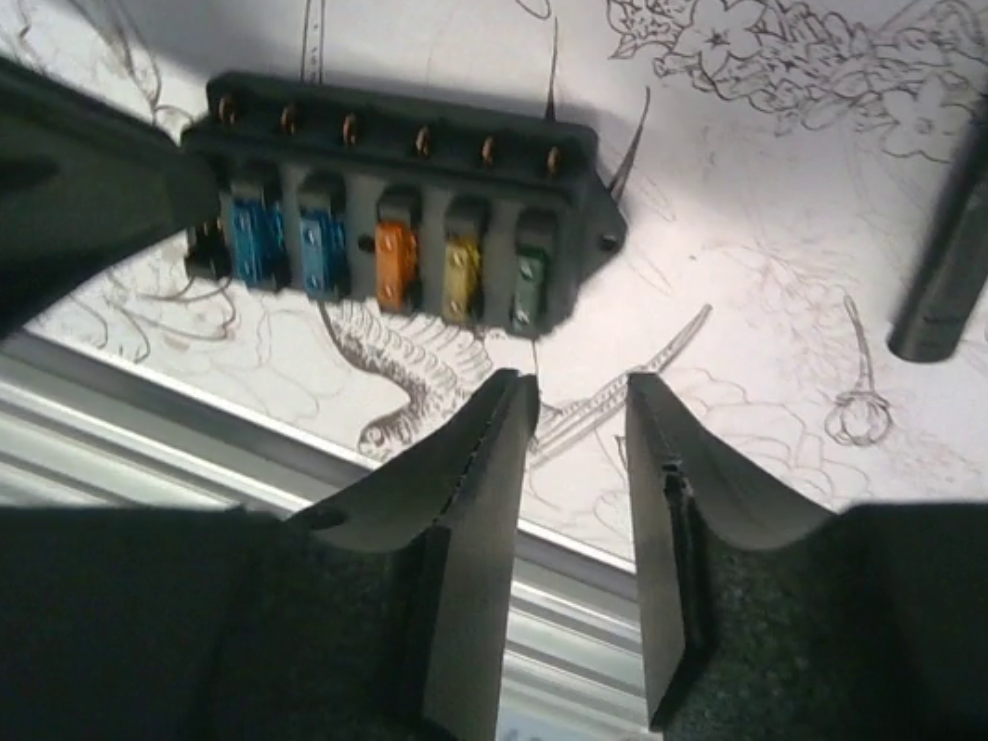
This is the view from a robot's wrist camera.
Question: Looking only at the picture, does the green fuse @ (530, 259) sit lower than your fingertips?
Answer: no

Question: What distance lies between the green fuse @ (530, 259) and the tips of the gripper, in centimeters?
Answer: 2.8cm

